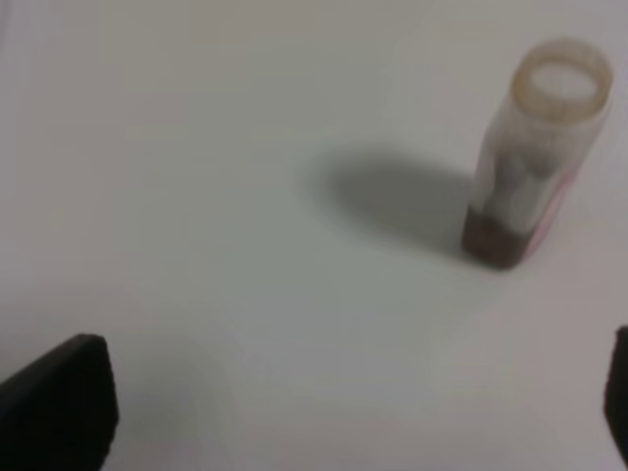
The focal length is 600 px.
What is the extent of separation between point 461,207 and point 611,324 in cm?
10.4

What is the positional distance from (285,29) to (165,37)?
97mm

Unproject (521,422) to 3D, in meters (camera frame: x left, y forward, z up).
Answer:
(-0.102, 0.293, -0.093)

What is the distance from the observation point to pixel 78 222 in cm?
39.4

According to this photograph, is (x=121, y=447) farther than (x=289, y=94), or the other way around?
(x=289, y=94)

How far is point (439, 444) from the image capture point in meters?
0.292

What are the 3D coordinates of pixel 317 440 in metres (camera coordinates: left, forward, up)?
(-0.002, 0.301, -0.104)

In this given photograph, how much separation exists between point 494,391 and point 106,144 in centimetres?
30.5

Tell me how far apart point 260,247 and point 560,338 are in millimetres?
176

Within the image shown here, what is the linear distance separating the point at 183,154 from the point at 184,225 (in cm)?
5.9

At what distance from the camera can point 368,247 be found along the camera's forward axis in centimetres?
35.7

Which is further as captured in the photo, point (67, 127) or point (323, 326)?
point (67, 127)

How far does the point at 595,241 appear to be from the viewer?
0.341 m

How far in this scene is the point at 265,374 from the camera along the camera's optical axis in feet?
1.057

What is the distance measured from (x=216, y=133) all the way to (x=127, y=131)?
67 mm

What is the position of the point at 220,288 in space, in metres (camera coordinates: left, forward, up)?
(0.055, 0.354, -0.034)

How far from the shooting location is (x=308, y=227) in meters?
0.370

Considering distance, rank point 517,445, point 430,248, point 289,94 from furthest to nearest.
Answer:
point 289,94, point 430,248, point 517,445

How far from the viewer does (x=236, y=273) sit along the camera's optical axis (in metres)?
0.358

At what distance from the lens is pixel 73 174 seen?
1.368 ft

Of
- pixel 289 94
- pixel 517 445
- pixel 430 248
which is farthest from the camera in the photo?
pixel 289 94

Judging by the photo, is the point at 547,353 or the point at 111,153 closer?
the point at 547,353

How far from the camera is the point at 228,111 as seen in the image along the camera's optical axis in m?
0.432
